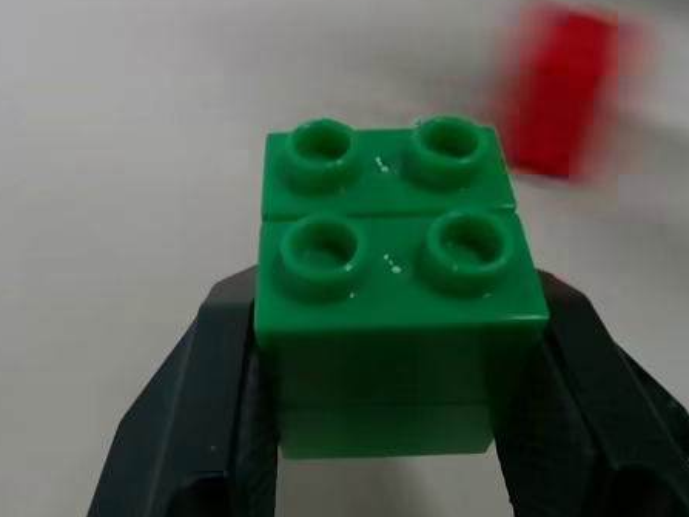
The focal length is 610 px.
the surface at (608,50) range from camera	17.7 centimetres
the surface at (467,406) depth value	8.2 centimetres
the green cube seen at (392,280) distance from viewpoint	7.2 centimetres
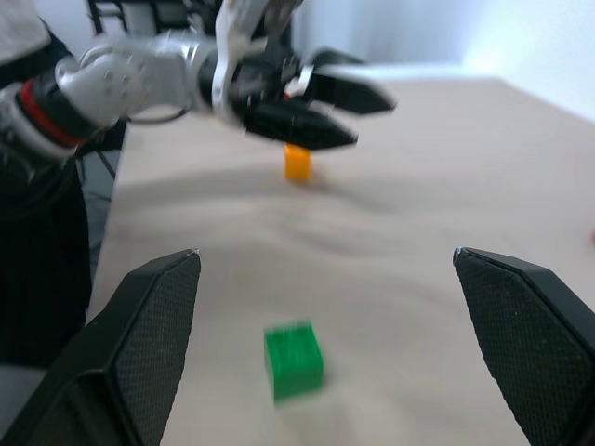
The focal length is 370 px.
the yellow-orange cube seen at (297,162) range from camera	41.2 centimetres
the surface at (231,85) depth value	26.6 centimetres
the surface at (168,302) distance from viewpoint	7.7 centimetres
